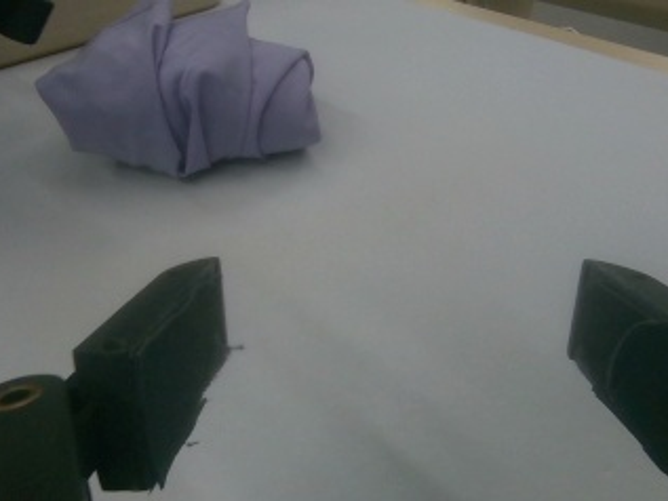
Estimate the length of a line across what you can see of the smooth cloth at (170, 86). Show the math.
Actual size ≈ 12.8 cm
Endpoints: (56, 113), (306, 54)
Apparent size = √((306 − 56)² + (113 − 54)²) = 257 px
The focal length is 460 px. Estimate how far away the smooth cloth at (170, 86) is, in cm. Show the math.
Distance from the camera = focal length × actual size ÷ apparent size = 460 × 12.8 ÷ 257 = 22.9 cm
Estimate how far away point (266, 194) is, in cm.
25.0
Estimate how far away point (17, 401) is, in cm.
6.1
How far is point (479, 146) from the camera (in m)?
0.28
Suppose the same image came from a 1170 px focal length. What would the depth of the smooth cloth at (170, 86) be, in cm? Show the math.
Distance from the camera = focal length × actual size ÷ apparent size = 1170 × 12.8 ÷ 257 = 58.3 cm
